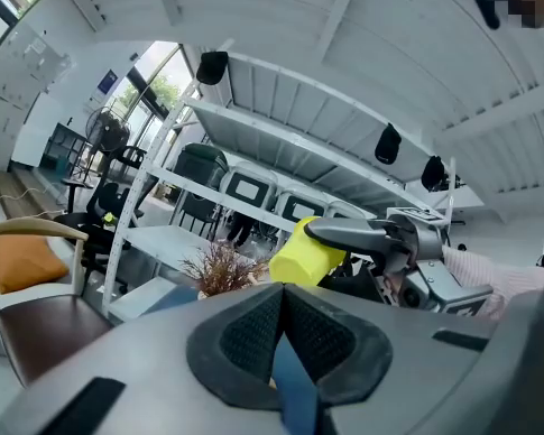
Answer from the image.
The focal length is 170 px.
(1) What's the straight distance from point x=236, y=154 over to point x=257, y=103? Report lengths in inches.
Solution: 18.3
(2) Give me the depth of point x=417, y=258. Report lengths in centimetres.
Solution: 12.5
